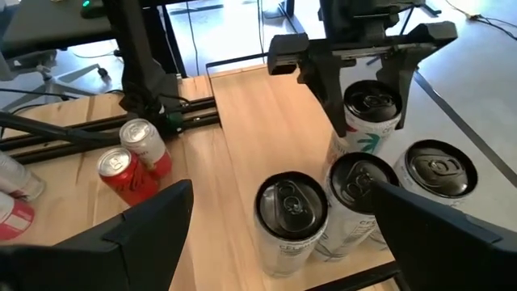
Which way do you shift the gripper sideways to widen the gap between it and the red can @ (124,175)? Right.
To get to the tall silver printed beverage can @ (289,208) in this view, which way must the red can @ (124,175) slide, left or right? Right.
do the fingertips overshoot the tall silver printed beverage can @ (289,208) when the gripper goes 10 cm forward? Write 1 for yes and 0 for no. 1
